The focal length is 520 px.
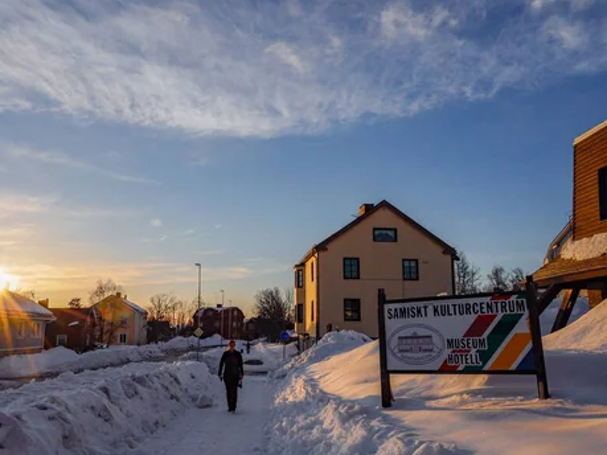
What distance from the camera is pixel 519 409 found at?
637 cm

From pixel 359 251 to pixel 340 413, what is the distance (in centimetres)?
2933

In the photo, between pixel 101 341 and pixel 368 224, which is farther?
pixel 101 341

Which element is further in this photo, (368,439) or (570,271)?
(570,271)

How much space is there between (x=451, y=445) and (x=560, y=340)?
5521 mm

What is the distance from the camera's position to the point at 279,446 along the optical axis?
8.60 meters

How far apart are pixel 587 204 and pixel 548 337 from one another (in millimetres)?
5450

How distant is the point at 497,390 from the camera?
7615 mm

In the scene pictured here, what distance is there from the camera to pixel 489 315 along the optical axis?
7.85m

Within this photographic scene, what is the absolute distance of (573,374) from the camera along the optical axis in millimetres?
7216

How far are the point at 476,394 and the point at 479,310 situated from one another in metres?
1.23

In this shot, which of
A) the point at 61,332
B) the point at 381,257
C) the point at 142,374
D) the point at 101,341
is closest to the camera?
the point at 142,374

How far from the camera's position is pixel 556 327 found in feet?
46.3

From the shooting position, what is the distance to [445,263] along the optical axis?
126 feet

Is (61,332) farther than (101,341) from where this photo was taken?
No

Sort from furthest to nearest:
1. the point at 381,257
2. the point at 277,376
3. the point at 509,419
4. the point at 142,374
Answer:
the point at 381,257 → the point at 277,376 → the point at 142,374 → the point at 509,419

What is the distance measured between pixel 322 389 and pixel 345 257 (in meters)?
24.5

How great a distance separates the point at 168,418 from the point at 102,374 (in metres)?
5.93

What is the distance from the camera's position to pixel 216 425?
36.6ft

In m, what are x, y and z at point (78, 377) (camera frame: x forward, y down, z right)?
(15.33, 4.51, -6.74)

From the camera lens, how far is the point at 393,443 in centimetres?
577

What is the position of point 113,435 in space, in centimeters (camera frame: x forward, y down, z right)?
(827, 337, -308)

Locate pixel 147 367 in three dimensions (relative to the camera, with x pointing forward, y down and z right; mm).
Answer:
(21514, 5842, -6534)
